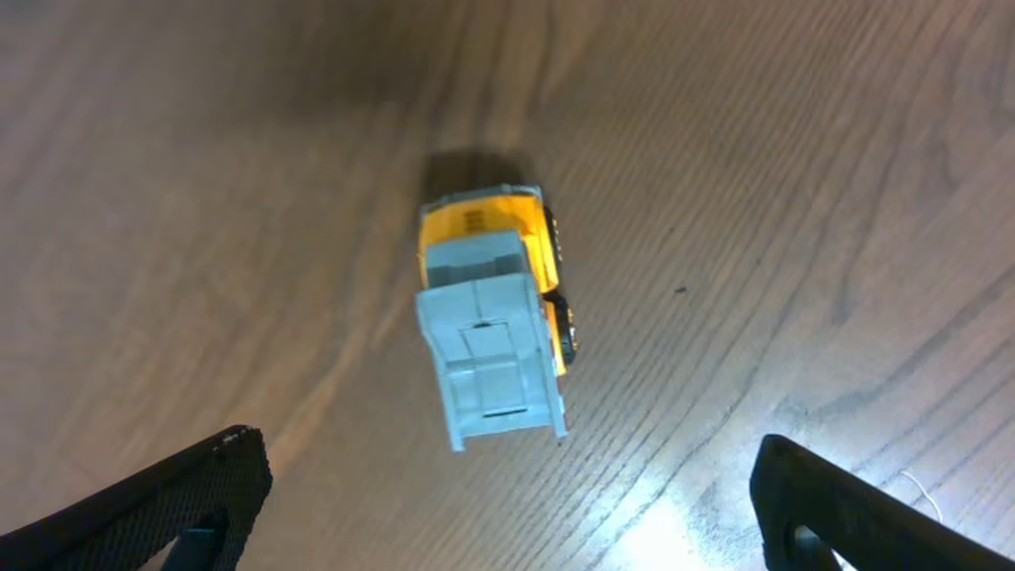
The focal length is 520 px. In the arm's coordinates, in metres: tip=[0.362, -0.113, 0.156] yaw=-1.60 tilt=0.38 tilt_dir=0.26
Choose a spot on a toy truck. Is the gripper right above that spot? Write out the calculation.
Toy truck: pixel (494, 335)
Where the gripper would land: (533, 358)
Gap right in the picture ≈ -0.014 m
Gap up in the picture ≈ 0.009 m
Picture right, in the arm's axes = (cos(yaw), sin(yaw)) = (cos(-1.60), sin(-1.60)) = (-0.029, -1.000)
Picture up, in the arm's axes = (-sin(yaw), cos(yaw)) = (1.000, -0.029)
Move = gap right · picture right + gap up · picture up = -0.014 · (-0.029, -1.000) + 0.009 · (1.000, -0.029) = (0.009, 0.014) m
New position = tip + move = (0.362, -0.113) + (0.009, 0.014) = (0.371, -0.099) m
Distance to move = √(0.009² + 0.014²) = 0.017 m
Lined up (within 0.02 m)? 0.017 < 0.02, so yes
